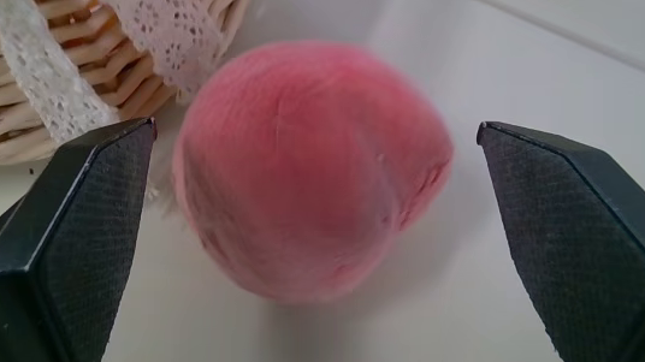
how wide the peach seen at (307, 182) is?
[1] 4 cm
[2] 6 cm
2
